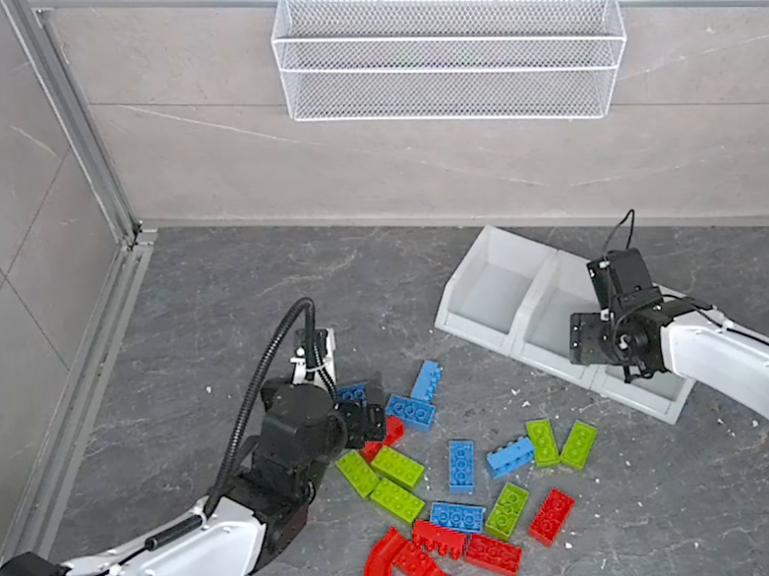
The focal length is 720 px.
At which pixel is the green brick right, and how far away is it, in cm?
(502, 520), 88.2 cm
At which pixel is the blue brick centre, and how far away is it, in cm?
(464, 481), 92.1 cm
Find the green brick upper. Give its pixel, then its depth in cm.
(404, 469), 92.9 cm
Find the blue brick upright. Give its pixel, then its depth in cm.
(426, 387), 99.2 cm
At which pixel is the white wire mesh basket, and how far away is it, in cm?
(554, 62), 89.9 cm
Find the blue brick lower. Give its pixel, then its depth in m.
(466, 518), 0.886 m
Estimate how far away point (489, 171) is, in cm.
118.9
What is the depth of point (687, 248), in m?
1.21
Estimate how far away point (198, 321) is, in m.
1.10
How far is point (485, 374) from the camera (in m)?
1.04
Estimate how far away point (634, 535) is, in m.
0.89
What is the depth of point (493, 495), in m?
0.92
